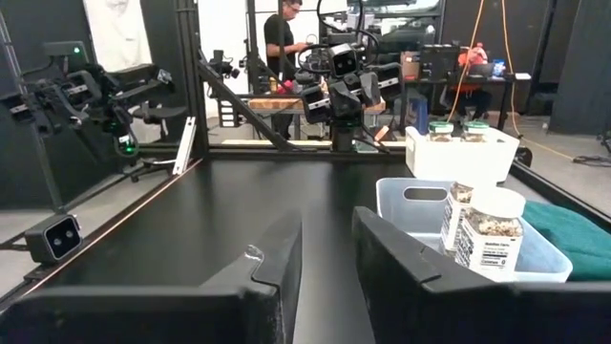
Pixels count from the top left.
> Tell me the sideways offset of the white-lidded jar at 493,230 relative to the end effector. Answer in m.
Right by 0.16 metres.
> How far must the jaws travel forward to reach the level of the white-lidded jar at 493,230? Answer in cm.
15 centimetres.
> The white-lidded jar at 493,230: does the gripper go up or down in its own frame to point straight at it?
Down.
